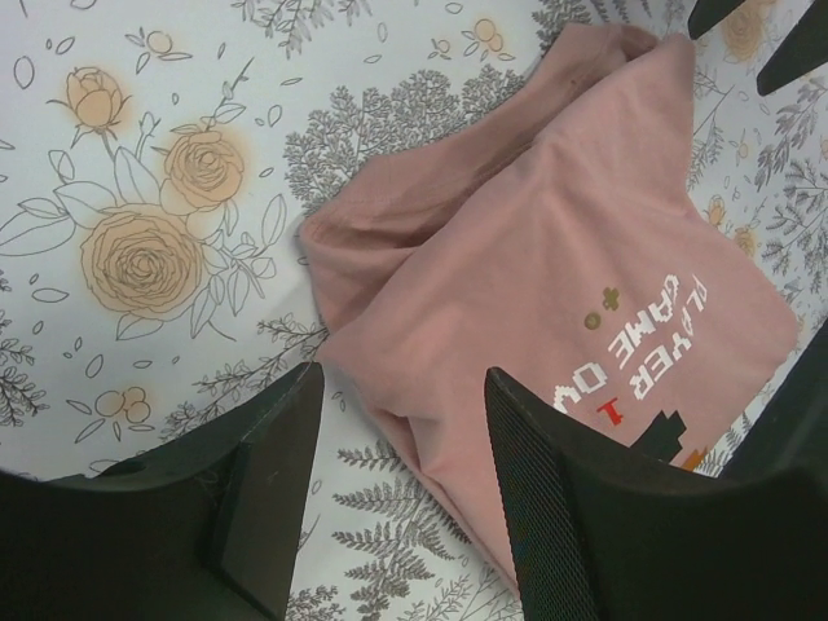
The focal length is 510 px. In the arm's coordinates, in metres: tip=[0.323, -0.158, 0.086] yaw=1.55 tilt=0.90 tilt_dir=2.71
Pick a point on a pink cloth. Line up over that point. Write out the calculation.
Pink cloth: at (556, 259)
Where the gripper would land: (357, 359)
Gap right in the picture ~ 0.082 m
Gap up in the picture ~ 0.037 m
Picture right, in the arm's axes = (cos(yaw), sin(yaw)) = (cos(1.55), sin(1.55)) = (0.021, 1.000)
Picture up, in the arm's axes = (-sin(yaw), cos(yaw)) = (-1.000, 0.021)
Move = gap right * picture right + gap up * picture up = 0.082 * (0.021, 1.000) + 0.037 * (-1.000, 0.021) = (-0.035, 0.083) m
New position = tip + move = (0.323, -0.158) + (-0.035, 0.083) = (0.288, -0.075) m
Distance to move = sqrt((-0.035)**2 + 0.083**2) = 0.090 m
Lined up before moving (within 0.02 m)? 0.090 >= 0.02, so no
